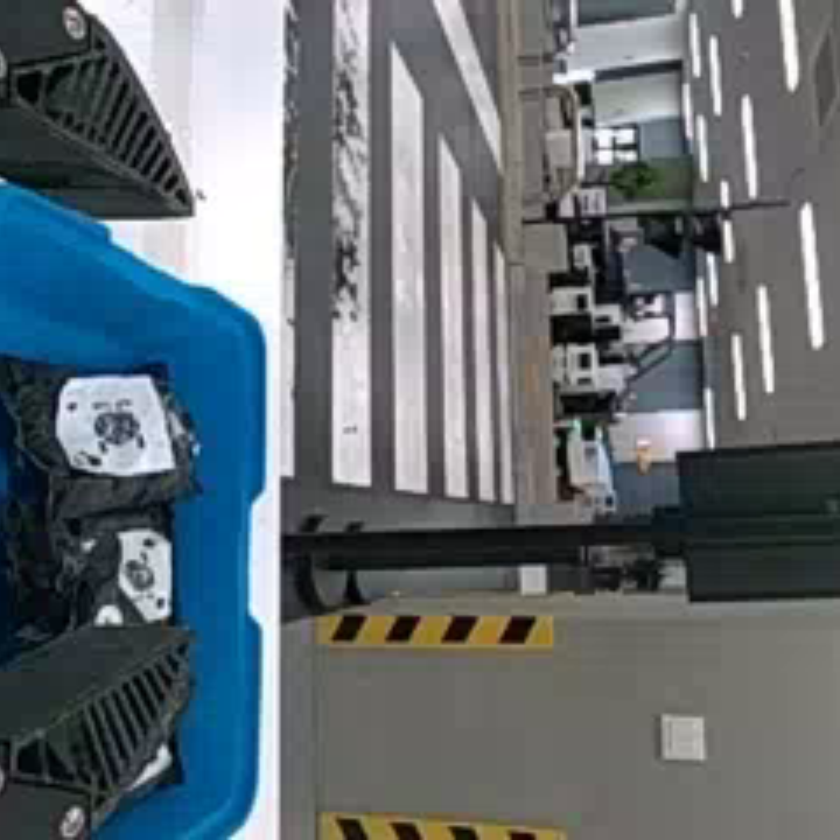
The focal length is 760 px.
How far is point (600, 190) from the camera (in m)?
8.064
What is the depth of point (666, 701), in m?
2.270
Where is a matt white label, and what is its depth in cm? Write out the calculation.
Location: (113, 414)
Opposite edges: (57, 430), (165, 424)
Size in the image = √((165 − 57)² + (430 − 424)²) = 108 px
Physical size ≈ 5.8 cm
Depth = focal length × physical size ÷ size in the image = 760 × 5.8 ÷ 108 = 40.8 cm
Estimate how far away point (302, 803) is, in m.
2.357
